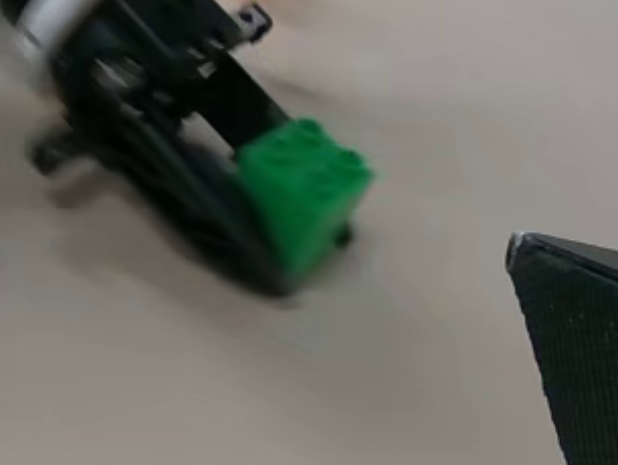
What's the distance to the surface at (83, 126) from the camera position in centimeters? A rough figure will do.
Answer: 24
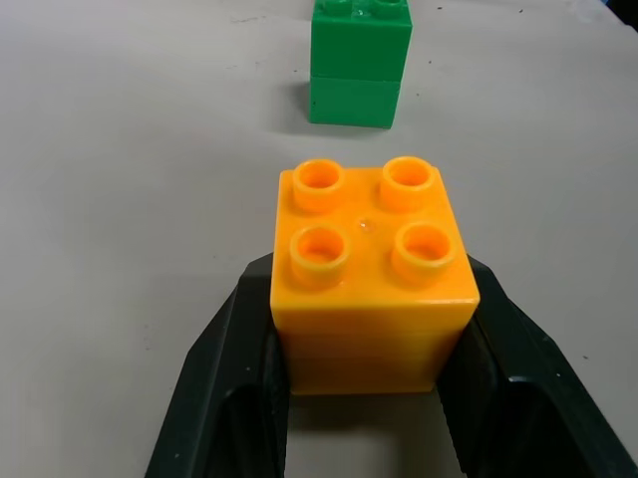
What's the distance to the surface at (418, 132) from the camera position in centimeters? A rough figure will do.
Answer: 15
